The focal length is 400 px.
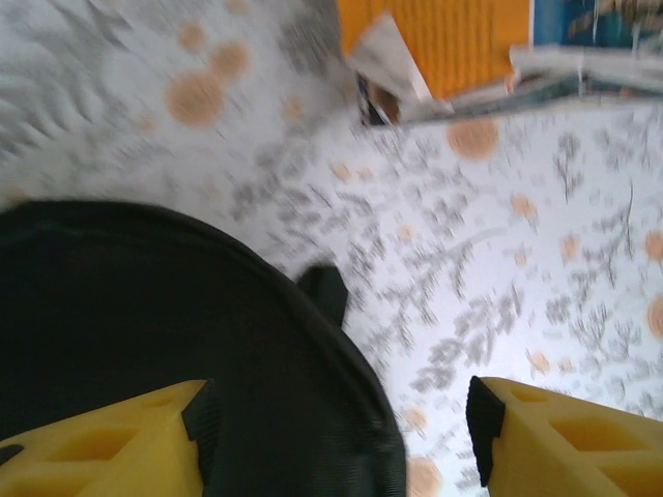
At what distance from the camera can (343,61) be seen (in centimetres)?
32.3

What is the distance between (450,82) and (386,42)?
0.040m

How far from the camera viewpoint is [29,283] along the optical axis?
20.7cm

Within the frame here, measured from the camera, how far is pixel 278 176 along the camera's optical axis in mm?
308

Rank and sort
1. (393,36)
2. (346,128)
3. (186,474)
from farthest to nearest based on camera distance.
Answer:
1. (346,128)
2. (393,36)
3. (186,474)

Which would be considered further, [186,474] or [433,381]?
[433,381]

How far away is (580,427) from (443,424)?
23.3cm

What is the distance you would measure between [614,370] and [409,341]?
15.1 cm

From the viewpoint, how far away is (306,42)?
1.067 feet

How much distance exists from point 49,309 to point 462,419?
26.5 centimetres

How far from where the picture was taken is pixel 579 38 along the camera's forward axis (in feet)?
0.487

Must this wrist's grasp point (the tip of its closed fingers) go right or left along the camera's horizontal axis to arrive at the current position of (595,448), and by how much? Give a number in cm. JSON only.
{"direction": "right", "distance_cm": 4.5}

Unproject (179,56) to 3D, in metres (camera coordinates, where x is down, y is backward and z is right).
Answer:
(-0.155, -0.322, -0.125)

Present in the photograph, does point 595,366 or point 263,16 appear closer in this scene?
point 595,366

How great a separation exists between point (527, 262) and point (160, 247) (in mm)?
253

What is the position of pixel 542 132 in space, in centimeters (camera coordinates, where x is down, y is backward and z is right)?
(-9.3, -31.7, 16.4)

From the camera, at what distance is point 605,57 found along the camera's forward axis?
145 millimetres

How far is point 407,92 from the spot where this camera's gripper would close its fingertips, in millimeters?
159

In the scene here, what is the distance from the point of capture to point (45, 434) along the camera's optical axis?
6.8 centimetres

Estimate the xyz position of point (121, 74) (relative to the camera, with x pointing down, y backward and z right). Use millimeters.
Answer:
(-140, -319, -170)

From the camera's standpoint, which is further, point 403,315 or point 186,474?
point 403,315

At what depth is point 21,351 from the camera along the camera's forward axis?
0.200 meters

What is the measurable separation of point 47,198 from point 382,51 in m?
0.269

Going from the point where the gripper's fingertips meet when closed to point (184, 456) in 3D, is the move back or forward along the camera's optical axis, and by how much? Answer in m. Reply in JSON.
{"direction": "back", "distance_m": 0.017}

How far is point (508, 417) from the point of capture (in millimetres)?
73

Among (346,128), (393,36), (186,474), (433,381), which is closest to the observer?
(186,474)

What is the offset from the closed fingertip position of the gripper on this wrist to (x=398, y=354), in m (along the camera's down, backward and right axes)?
(0.041, -0.196, 0.044)
